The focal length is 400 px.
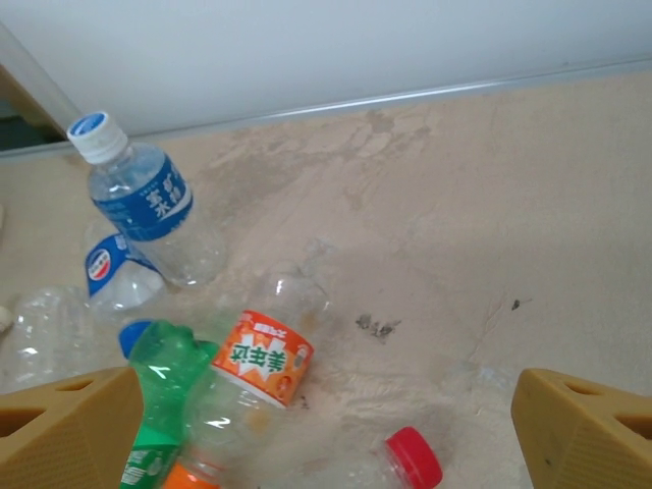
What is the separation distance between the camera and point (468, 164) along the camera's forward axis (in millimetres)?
370

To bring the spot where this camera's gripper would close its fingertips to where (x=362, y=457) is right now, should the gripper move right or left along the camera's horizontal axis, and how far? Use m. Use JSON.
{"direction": "right", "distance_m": 0.023}

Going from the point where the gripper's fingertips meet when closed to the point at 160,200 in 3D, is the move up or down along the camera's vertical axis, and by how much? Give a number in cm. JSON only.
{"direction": "up", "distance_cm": 6.4}

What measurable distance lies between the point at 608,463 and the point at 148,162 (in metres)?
0.297

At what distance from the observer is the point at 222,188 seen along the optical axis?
0.447 meters

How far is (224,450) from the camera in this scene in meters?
0.237

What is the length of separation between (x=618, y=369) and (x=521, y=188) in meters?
0.157

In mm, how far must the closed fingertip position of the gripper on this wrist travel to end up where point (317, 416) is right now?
196

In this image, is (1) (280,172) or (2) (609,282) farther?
(1) (280,172)

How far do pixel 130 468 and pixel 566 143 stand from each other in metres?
0.415

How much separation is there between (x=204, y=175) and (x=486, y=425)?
15.10 inches

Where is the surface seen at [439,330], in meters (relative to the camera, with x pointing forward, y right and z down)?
(0.283, 0.082, 0.063)

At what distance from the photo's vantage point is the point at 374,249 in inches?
13.47

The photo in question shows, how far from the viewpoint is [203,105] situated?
24.22 inches

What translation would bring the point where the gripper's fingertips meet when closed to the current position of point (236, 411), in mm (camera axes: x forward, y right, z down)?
(146, -53, 68)

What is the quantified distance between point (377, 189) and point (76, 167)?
45.0 centimetres

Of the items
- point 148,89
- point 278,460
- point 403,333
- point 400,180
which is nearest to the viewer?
point 278,460

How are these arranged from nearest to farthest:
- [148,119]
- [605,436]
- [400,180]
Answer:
[605,436], [400,180], [148,119]

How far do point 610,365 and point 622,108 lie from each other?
0.249 m

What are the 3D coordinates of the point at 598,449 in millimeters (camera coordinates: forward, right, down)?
(66, 46, 34)

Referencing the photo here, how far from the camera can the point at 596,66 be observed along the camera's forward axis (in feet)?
1.330

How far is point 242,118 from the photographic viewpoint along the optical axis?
545 millimetres

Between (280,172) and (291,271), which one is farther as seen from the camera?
(280,172)

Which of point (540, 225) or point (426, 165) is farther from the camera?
point (426, 165)

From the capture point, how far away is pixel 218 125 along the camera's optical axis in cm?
54.7

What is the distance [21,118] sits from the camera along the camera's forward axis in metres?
0.705

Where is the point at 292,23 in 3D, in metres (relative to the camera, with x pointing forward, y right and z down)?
(0.492, -0.038, -0.269)
